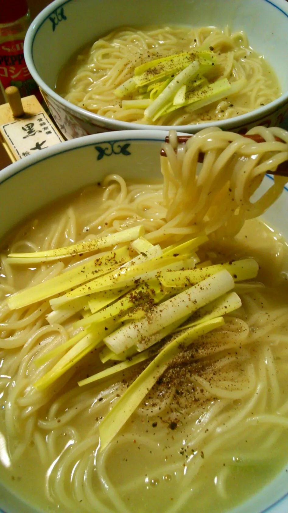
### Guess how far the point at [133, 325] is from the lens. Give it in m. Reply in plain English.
The point at [133, 325] appears at a camera distance of 0.196 m.

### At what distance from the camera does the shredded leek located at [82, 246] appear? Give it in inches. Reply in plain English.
Measured from the camera, the shredded leek located at [82, 246] is 8.7 in away.

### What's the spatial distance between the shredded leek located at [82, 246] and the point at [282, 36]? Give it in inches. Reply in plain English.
A straight line from the shredded leek located at [82, 246] to the point at [282, 36] would be 8.1 in long.

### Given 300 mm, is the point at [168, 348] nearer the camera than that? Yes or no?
Yes.

